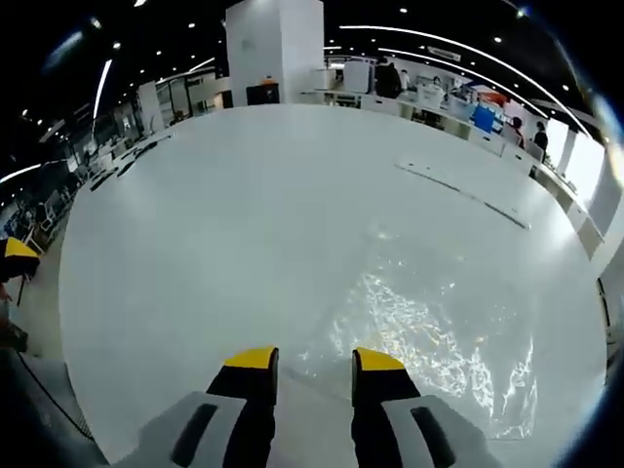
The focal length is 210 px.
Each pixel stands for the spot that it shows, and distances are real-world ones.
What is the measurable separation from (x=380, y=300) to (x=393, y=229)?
0.094m

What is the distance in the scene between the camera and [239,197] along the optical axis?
0.268 m

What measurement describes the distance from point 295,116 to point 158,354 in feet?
2.618

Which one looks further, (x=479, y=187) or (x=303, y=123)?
(x=303, y=123)

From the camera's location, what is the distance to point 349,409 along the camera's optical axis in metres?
0.104

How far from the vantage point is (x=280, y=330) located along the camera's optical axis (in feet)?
0.476

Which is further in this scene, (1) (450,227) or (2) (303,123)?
(2) (303,123)

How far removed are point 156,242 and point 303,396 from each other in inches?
9.69

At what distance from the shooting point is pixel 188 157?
42.2 centimetres

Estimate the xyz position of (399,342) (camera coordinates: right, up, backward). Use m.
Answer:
(0.065, -0.068, -0.134)

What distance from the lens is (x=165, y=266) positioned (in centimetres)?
18.6

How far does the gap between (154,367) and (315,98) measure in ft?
9.011

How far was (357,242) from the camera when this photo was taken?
20.5 centimetres

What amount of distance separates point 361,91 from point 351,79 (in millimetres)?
165

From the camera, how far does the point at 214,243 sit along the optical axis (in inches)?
8.21

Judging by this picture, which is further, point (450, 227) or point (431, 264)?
point (450, 227)

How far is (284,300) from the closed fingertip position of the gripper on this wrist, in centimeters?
5.1

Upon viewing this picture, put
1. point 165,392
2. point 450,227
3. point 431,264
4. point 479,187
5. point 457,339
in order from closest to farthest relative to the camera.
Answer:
1. point 165,392
2. point 457,339
3. point 431,264
4. point 450,227
5. point 479,187

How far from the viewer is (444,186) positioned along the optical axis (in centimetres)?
29.5

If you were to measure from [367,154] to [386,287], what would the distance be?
304 millimetres

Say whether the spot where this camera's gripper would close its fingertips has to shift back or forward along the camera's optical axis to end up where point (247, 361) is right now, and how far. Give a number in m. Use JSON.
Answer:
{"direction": "back", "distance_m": 0.043}

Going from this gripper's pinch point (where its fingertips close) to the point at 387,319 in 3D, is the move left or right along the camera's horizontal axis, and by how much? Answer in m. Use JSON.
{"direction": "right", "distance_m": 0.047}

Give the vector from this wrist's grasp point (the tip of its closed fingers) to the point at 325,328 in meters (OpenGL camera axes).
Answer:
(-0.002, -0.002, -0.018)

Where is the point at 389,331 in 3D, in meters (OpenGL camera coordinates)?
(0.058, -0.061, -0.141)

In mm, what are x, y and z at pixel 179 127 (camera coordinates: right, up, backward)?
(-802, 753, -889)

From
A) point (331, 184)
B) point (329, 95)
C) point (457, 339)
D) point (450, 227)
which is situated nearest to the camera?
point (457, 339)

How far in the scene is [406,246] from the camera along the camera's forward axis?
0.201 meters
